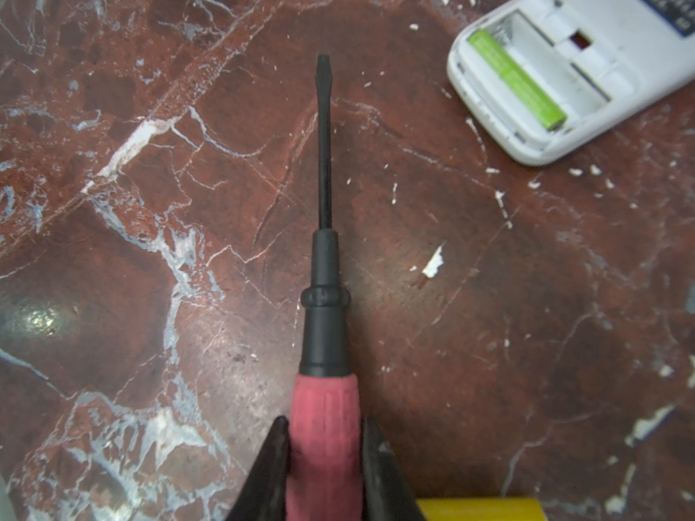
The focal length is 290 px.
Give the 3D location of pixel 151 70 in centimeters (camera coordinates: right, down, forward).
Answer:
(-9.7, -8.8, 13.7)

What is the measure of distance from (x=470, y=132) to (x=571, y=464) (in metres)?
0.108

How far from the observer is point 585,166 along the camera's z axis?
0.113 meters

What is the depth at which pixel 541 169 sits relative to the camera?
0.113 m

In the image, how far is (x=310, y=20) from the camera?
5.33 inches

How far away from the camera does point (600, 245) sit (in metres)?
0.107

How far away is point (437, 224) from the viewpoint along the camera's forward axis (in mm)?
112

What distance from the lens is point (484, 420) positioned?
0.098 m

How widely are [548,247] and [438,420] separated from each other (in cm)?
6.7

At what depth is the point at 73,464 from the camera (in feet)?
0.335

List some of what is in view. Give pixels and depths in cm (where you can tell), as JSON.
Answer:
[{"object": "screwdriver", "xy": [323, 316]}, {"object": "remote", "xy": [645, 67], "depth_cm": 9.9}]

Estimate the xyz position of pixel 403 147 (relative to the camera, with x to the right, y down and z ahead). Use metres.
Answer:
(0.021, -0.041, 0.119)

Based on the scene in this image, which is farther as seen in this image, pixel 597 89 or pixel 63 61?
pixel 63 61

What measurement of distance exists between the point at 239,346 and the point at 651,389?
0.132 metres

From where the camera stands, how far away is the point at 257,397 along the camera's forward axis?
0.103 m

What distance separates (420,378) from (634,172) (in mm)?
99

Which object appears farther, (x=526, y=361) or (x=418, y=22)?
(x=418, y=22)
